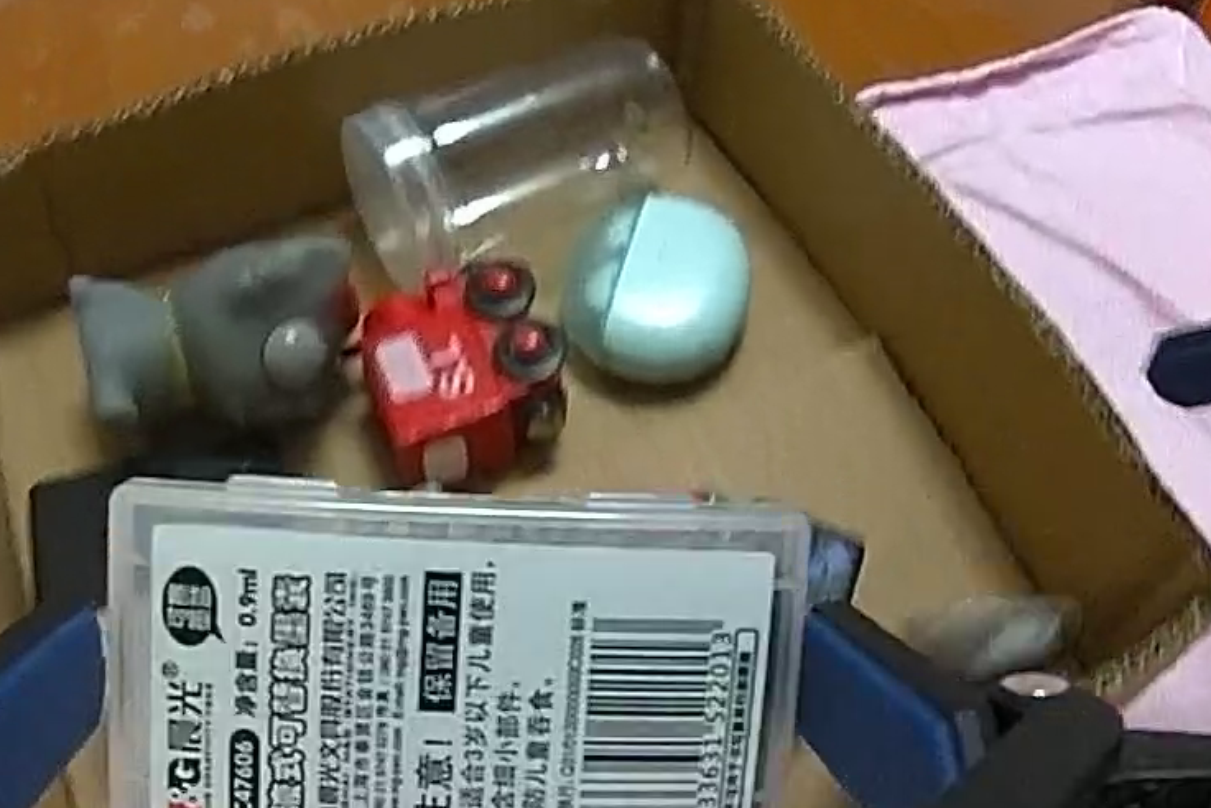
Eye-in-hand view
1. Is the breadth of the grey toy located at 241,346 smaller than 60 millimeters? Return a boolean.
true
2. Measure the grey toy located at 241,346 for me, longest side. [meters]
about 0.067 meters
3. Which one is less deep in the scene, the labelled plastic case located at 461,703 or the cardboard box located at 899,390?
the labelled plastic case
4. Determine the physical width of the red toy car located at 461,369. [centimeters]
about 4.9 centimeters
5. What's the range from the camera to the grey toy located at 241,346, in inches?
about 11.5 inches
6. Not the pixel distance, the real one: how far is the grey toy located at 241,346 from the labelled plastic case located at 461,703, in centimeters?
about 16.7 centimeters
